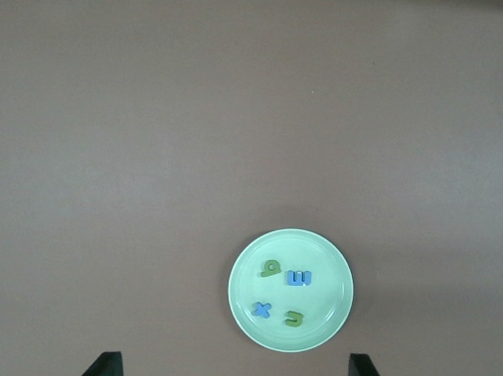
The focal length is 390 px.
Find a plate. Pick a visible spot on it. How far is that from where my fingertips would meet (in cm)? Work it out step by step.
Where the fingertips would meet: pixel (235, 375), depth ≈ 16.4 cm
Plate: pixel (290, 286), depth ≈ 63.5 cm
Forward = object depth - fingertip depth = 63.5 - 16.4 = 47.1 cm
Right of the fingertips ≈ 6.2 cm
Down from the fingertips ≈ 3.0 cm
Total distance = √(forward² + right² + down²) = √(47.1² + 6.2² + 3.0²) = 47.6 cm
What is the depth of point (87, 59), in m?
0.619
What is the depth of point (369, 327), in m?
0.646
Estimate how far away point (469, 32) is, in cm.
62.9
